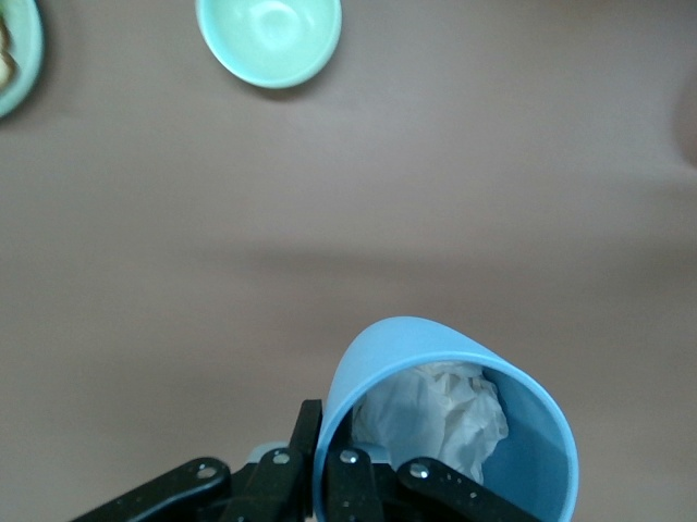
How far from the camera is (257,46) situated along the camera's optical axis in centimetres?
44.7

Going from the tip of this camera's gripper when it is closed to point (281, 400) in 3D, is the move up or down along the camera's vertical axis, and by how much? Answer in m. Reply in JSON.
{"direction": "down", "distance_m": 0.115}

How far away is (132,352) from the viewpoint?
1.733 feet

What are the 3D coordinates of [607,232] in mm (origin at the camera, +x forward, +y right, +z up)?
(525, 320, 42)

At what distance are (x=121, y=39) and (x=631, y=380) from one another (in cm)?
75.8

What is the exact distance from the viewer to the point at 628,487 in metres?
0.614

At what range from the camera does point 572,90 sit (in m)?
0.485

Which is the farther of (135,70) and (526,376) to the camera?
(135,70)

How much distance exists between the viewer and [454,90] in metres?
0.479

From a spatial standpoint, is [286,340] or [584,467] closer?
[286,340]

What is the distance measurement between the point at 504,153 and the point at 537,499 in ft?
1.427

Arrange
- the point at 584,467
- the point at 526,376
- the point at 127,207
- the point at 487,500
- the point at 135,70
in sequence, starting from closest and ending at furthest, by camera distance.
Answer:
the point at 487,500
the point at 526,376
the point at 135,70
the point at 127,207
the point at 584,467

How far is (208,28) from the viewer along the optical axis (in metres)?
0.413

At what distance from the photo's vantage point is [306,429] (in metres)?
0.138

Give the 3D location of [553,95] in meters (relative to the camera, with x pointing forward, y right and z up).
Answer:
(0.485, 0.234, 0.198)

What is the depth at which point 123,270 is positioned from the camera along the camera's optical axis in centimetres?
50.5

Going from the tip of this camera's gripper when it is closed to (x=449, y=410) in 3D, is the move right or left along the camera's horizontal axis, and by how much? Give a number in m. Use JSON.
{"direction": "right", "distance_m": 0.049}

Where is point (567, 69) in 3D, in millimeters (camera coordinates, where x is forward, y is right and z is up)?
(480, 248, 226)

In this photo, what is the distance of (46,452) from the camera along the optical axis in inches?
21.78

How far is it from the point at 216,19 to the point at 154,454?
0.537 meters

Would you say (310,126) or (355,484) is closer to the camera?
(355,484)

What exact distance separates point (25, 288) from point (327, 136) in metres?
0.406

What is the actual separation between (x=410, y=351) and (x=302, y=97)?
41.1 cm

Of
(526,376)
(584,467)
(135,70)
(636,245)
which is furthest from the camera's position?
(584,467)

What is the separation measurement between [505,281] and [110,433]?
55.1cm

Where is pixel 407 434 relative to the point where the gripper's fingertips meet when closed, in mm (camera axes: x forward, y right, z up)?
(2, 32, -5)

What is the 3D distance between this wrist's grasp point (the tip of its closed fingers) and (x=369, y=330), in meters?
0.064
